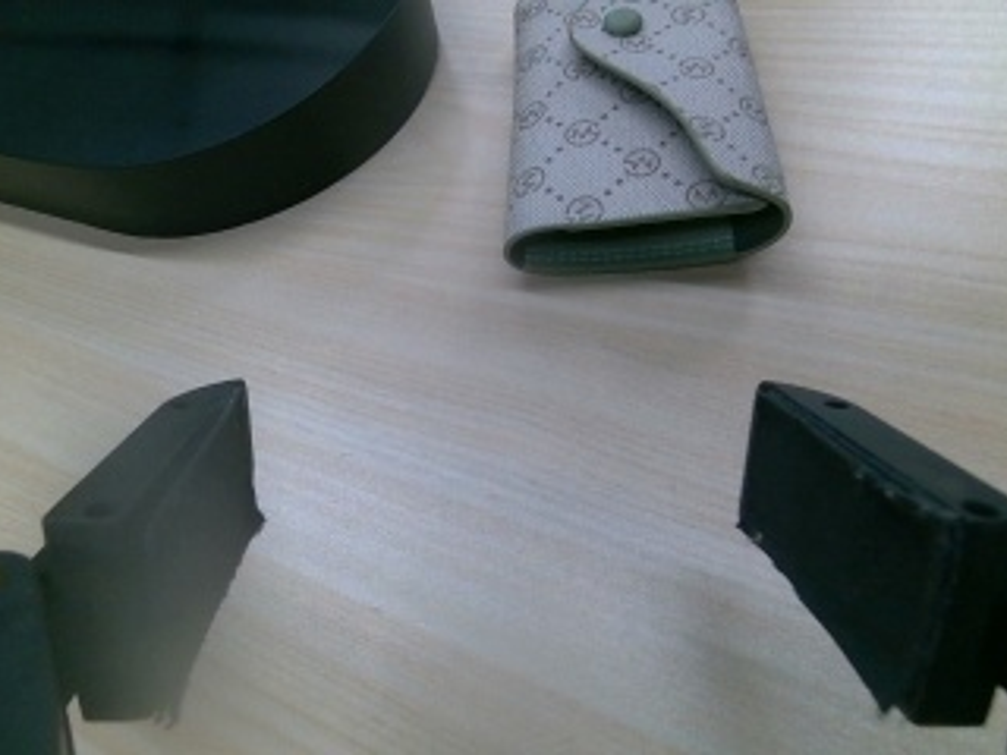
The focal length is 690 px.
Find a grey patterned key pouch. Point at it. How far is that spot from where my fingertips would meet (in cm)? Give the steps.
Where the fingertips would meet: pixel (490, 416), depth ≈ 11.2 cm
Grey patterned key pouch: pixel (646, 184), depth ≈ 15.9 cm
Ahead = object depth - fingertip depth = 15.9 - 11.2 = 4.7 cm
Right of the fingertips ≈ 4.0 cm
Down from the fingertips ≈ -5.1 cm
Total distance = √(ahead² + right² + down²) = √(4.7² + 4.0² + (-5.1)²) = 8.0 cm
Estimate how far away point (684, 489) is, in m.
0.14
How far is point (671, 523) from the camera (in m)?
0.14
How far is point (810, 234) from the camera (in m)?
0.17
